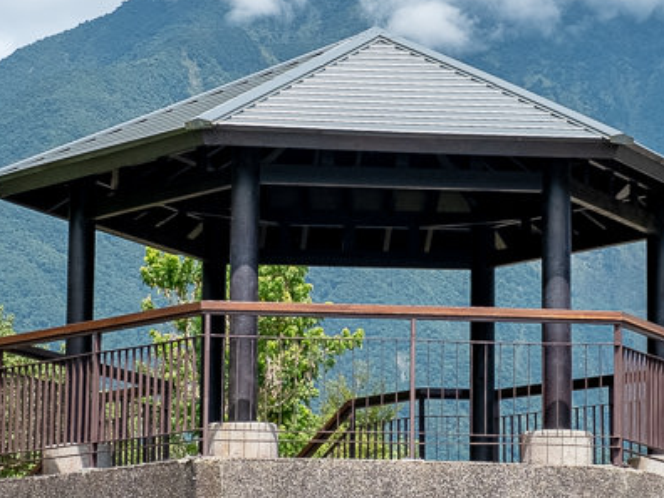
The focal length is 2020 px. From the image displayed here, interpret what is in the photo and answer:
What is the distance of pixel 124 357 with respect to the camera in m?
16.9

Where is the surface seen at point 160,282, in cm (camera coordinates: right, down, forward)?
(-334, 65, 3926)

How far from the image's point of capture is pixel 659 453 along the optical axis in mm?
16738

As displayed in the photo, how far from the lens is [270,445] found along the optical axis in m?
15.6

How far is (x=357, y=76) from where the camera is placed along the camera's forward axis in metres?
18.0

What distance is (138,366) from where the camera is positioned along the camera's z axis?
16272mm

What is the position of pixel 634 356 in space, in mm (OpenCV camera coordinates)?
(2454, 870, 16287)

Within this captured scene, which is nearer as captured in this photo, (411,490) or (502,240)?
(411,490)

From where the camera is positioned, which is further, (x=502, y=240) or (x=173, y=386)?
(x=502, y=240)

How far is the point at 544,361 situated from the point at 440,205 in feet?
15.5

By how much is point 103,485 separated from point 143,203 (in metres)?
3.45

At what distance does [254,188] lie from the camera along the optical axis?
16494mm

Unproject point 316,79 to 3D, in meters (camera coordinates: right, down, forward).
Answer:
(-0.14, -1.49, 17.73)

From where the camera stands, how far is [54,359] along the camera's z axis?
17.8 metres

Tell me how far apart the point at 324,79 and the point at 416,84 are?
0.83 meters

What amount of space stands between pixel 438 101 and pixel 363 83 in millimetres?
802

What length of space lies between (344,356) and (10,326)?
62.0ft

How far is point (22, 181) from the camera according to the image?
18336 mm

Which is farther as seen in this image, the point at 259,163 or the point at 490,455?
the point at 490,455

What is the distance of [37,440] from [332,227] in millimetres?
4908

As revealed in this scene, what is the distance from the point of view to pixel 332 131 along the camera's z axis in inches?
638
